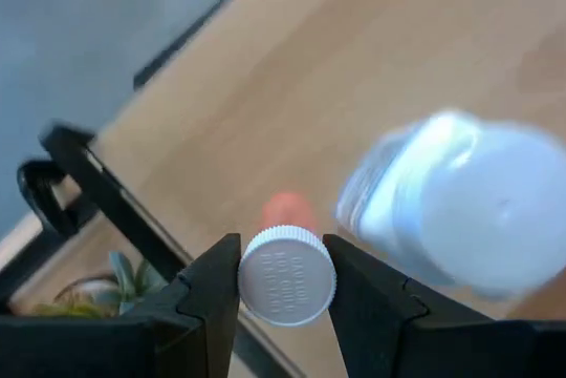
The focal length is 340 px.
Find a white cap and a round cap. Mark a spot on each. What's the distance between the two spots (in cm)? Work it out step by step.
White cap: pixel (287, 271), depth ~ 8.7 cm
Round cap: pixel (501, 215), depth ~ 7.6 cm
Offset across the image ~ 4.9 cm
Depth offset = 8.7 - 7.6 = 1.1 cm
Total distance = sqrt(offset across the image**2 + depth offset**2) = sqrt(4.9**2 + 1.1**2) = 5.0 cm
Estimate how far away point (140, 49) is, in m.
1.189
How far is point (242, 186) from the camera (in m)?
0.162
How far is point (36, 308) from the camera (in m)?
0.304
